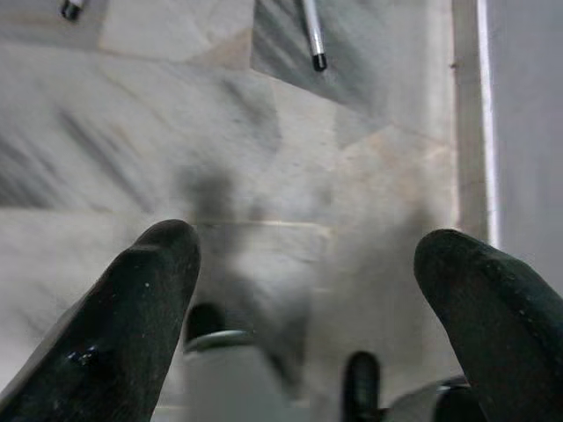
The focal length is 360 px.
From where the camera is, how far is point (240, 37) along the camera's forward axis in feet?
2.445

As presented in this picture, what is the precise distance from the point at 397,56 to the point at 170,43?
50.5cm

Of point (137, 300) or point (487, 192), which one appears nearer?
point (137, 300)

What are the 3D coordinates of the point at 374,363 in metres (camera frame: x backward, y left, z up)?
(-0.620, -0.155, -0.263)

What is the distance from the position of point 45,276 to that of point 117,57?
16.63 inches

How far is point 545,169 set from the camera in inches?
24.30

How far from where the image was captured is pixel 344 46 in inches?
31.37

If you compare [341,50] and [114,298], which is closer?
[114,298]

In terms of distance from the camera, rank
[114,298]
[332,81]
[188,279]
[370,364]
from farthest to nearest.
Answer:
[332,81], [370,364], [188,279], [114,298]

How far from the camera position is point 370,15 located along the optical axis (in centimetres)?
82.9

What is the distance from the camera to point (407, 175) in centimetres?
77.6

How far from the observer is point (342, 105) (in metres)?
0.767

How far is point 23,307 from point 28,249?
94 mm

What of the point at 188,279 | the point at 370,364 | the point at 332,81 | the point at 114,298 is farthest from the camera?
the point at 332,81

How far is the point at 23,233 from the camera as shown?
0.592 m

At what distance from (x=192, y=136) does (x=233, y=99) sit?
0.376 feet

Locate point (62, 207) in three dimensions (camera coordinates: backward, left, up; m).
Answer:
(-0.611, 0.382, 0.008)

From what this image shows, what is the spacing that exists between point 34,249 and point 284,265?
42.6 cm

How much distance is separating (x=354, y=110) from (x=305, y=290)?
398 millimetres

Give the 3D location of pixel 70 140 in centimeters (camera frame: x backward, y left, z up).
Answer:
(-63.4, 38.3, 13.0)

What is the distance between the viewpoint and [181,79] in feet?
2.294

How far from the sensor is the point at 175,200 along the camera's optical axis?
2.123 feet

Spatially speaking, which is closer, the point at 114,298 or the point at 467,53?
the point at 114,298
